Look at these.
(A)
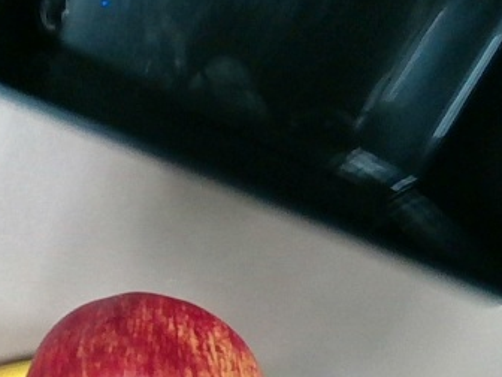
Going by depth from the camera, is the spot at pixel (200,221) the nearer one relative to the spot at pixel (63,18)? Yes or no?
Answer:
No.
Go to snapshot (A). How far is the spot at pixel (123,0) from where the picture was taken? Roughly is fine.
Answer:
0.27 m.
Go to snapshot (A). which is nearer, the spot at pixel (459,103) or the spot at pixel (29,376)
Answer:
The spot at pixel (29,376).
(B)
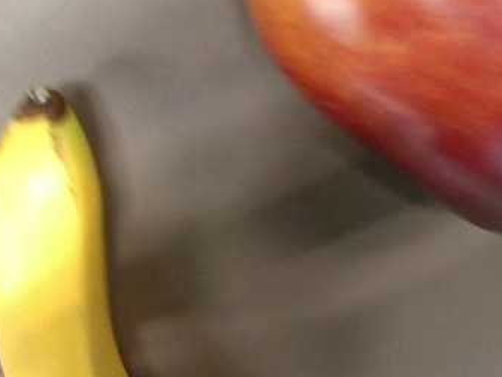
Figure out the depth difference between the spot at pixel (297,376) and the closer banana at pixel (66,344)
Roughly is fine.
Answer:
0.05 m.
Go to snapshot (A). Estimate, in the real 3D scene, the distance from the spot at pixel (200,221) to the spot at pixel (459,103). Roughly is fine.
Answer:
0.15 m.
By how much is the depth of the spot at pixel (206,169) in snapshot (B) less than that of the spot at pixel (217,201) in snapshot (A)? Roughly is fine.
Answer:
0.13 m.
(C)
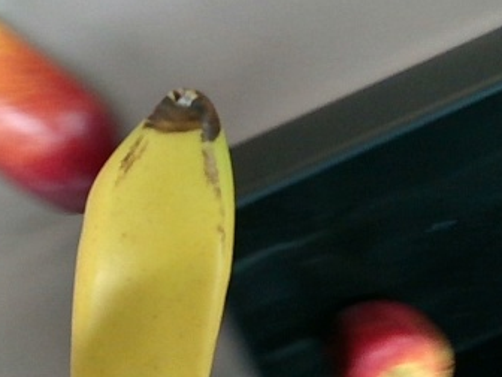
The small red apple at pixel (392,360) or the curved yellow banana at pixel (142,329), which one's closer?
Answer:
The curved yellow banana.
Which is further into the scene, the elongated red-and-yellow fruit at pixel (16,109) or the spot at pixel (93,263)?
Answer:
The elongated red-and-yellow fruit at pixel (16,109).
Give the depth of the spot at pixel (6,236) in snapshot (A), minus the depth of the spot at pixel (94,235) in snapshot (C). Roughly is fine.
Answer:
0.18 m.
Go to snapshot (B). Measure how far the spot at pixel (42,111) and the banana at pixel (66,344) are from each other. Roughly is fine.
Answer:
0.07 m.
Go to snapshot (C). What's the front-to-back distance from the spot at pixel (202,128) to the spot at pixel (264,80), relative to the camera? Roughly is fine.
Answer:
0.23 m.
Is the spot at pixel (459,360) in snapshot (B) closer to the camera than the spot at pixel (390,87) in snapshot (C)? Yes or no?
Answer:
Yes.
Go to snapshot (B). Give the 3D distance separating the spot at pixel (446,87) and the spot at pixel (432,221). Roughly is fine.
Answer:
0.08 m.
